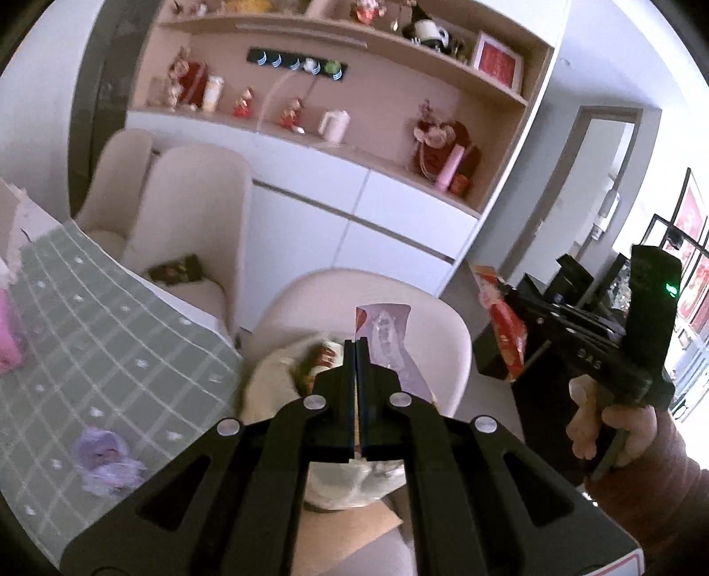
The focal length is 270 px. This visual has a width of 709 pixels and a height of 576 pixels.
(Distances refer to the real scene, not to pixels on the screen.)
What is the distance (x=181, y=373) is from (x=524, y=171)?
315.9cm

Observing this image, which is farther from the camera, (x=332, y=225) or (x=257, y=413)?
(x=332, y=225)

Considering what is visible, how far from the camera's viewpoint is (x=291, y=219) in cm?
97.6

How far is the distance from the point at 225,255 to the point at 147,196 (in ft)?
1.18

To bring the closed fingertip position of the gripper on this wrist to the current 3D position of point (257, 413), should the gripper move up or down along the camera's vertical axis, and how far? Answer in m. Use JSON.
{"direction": "down", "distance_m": 0.112}

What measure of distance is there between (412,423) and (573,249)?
3043 millimetres

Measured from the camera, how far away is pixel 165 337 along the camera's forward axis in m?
0.31

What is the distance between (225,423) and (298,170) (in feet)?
3.06

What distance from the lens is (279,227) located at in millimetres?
997

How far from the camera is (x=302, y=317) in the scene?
0.38 m

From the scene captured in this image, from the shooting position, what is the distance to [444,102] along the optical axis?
0.91 meters

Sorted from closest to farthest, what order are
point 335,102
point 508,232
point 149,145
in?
point 149,145 < point 335,102 < point 508,232

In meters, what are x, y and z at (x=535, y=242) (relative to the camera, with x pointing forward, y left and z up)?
(2.152, -1.759, 0.386)

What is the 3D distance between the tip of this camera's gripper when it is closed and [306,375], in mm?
230

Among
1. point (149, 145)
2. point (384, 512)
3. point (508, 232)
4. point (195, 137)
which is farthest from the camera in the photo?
point (508, 232)

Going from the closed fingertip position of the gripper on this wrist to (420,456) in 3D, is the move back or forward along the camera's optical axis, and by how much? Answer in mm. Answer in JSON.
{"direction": "back", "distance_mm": 77}

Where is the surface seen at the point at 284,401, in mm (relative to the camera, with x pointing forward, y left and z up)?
(270, 73, -129)

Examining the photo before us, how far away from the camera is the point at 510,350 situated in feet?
0.56

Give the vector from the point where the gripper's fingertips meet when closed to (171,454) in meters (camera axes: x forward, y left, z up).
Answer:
(0.068, 0.192, -0.148)

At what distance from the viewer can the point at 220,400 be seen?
28.1 centimetres

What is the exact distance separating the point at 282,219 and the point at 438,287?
650 mm

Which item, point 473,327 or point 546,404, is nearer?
point 546,404

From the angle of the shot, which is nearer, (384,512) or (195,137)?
(384,512)

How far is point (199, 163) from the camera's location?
71.9cm

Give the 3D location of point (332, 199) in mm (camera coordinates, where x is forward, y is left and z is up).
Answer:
(919, 68, 291)

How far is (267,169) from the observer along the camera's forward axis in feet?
2.91

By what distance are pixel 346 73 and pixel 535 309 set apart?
3.833 ft
